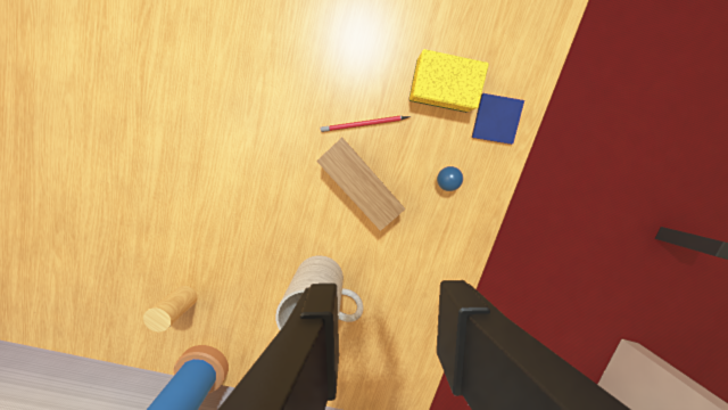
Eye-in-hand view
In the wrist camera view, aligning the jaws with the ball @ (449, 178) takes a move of 13.2 centimeters right and 1.5 centimeters up.
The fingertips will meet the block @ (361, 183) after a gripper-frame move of 0.2 centimeters left, 0.9 centimeters up and 29.1 centimeters forward.
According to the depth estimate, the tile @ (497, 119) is 40.1 centimeters from the camera.
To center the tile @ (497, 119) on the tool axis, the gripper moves 21.3 centimeters right and 10.4 centimeters up.
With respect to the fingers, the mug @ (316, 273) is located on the left.
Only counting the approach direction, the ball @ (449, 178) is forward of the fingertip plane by 30.8 centimeters.
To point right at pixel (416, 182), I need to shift 9.2 centimeters right and 0.4 centimeters up.
